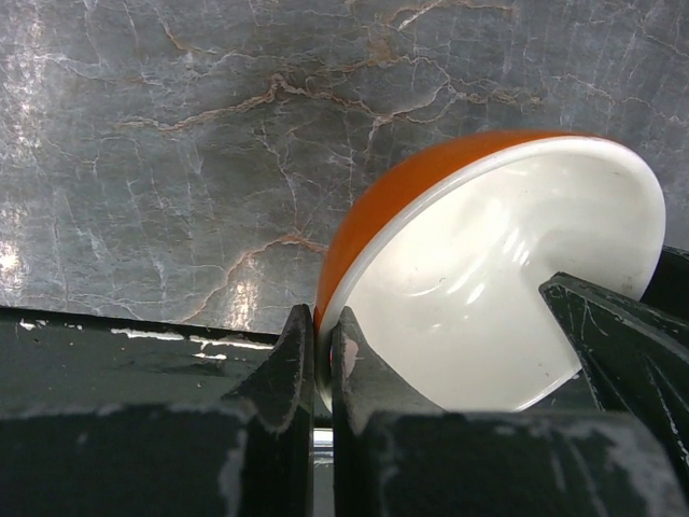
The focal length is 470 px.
camera distance: the spot at [321, 291] less than the spot at [212, 276]? (Y/N)
Y

Which one is farther, camera-wise: the spot at [458, 61] or the spot at [111, 97]?
spot at [458, 61]

how far away is the spot at [138, 67] from the camera in this shot
I need it in centimetres. Roughly is fine. Digits only.
17

Camera distance of the spot at [350, 190], in centimetres? Roughly is fine. Digits only.
21

How far from the camera would you say the spot at [605, 236] is, in centimetres? Roughly is fine. Digits only.
16

